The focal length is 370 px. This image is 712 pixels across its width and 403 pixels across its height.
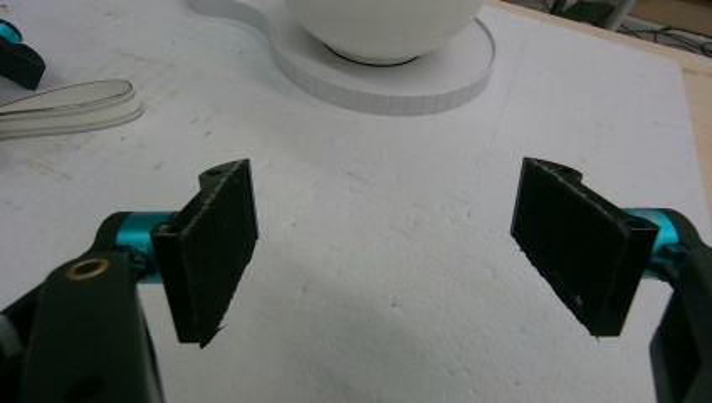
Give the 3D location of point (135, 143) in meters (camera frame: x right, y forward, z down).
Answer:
(-0.118, 0.195, -0.031)

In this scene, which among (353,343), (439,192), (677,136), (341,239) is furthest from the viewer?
(677,136)

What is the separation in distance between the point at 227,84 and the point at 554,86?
0.23 metres

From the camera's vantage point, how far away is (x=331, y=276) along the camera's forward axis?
155 mm

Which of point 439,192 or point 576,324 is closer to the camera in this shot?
point 576,324

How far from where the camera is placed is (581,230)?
3.26 inches

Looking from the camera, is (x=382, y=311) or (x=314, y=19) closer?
(x=382, y=311)

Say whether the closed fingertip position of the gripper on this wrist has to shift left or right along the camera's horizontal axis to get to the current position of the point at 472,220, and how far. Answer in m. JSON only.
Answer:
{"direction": "right", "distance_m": 0.049}

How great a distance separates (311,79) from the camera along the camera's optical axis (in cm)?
22.9

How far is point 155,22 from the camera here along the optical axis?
27.6 centimetres

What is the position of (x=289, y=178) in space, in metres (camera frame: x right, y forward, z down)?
(-0.034, 0.188, -0.011)

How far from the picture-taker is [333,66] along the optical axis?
234 mm

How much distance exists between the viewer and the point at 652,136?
240mm

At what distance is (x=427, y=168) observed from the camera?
20.1 cm

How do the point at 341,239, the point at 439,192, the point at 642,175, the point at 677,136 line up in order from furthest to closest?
the point at 677,136
the point at 642,175
the point at 439,192
the point at 341,239

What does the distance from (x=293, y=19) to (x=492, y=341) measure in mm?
244

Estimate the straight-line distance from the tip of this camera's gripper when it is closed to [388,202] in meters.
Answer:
0.07

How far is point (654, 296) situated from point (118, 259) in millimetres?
203

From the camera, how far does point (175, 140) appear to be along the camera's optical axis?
199 mm

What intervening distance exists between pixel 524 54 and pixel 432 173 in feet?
0.56

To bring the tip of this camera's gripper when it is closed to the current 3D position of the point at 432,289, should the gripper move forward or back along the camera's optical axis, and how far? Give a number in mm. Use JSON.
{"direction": "forward", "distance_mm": 42}

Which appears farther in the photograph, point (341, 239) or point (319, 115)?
point (319, 115)

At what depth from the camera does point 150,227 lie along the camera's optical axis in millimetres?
81

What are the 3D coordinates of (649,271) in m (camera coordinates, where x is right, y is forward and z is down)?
(0.064, 0.079, 0.015)

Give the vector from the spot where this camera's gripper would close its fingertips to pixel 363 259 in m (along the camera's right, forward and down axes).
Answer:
(-0.005, 0.049, 0.019)

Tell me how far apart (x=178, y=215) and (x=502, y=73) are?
265mm

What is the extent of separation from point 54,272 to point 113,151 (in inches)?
5.88
